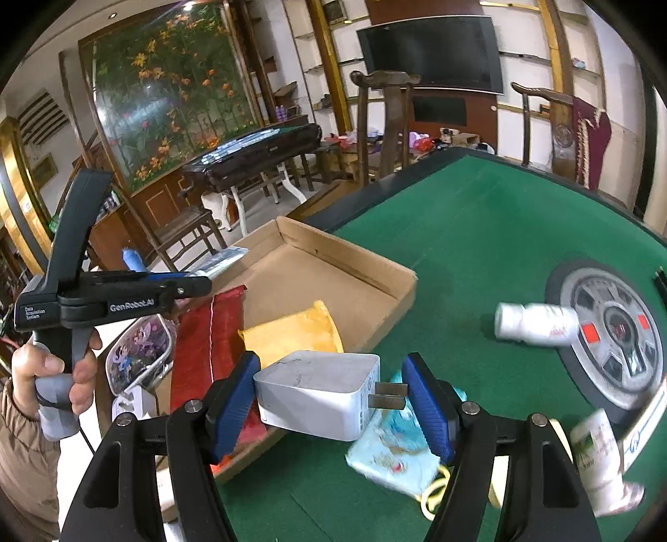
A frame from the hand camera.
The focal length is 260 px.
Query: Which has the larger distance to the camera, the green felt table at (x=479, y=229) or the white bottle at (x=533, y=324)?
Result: The green felt table lies farther out.
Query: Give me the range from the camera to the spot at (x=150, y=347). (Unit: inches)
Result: 7.9 inches, roughly.
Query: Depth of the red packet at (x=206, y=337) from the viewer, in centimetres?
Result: Somewhere near 20.2 centimetres.
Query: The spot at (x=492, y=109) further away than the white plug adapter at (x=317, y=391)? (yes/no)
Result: yes
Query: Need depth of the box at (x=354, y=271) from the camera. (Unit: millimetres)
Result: Somewhere near 254 millimetres.
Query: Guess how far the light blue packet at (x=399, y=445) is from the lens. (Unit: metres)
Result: 0.129 metres, roughly.
